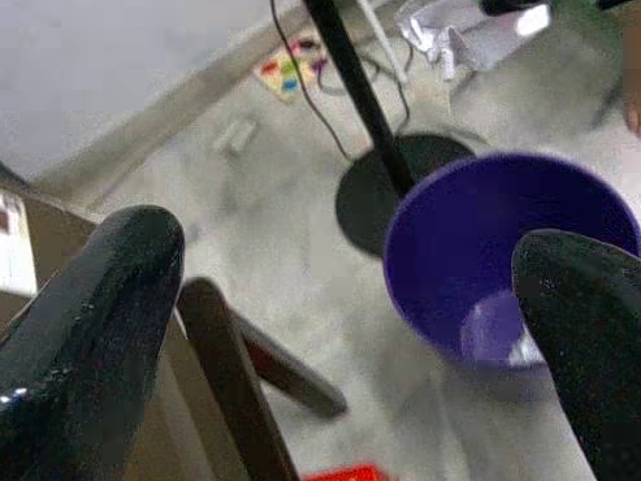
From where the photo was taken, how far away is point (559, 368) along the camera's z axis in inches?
3.50

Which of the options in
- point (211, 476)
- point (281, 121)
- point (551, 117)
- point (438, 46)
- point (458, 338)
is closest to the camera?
point (211, 476)

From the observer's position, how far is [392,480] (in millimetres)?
742

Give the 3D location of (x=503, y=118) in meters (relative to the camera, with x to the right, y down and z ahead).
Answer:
(0.361, -0.239, 1.033)

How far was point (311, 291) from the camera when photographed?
0.995 metres

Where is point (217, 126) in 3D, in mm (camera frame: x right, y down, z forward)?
(-265, -291, 1338)

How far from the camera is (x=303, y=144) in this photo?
119.5cm

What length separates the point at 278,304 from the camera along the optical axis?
1007 mm

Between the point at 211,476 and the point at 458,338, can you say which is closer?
the point at 211,476

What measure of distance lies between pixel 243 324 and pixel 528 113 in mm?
725

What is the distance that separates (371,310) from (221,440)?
2.085 feet

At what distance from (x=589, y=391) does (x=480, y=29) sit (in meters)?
0.303

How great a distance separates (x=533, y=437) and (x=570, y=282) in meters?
0.775

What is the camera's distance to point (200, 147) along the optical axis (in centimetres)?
132.4

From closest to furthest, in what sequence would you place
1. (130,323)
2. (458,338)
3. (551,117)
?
(130,323) → (458,338) → (551,117)

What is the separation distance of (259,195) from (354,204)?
24.3cm

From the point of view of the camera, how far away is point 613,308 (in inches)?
2.87

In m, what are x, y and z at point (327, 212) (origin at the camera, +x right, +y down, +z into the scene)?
(0.012, -0.056, 1.072)

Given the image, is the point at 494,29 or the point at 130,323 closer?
the point at 130,323

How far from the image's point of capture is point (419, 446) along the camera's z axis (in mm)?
804

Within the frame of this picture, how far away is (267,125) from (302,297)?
48.3 cm

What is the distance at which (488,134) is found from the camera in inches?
40.38
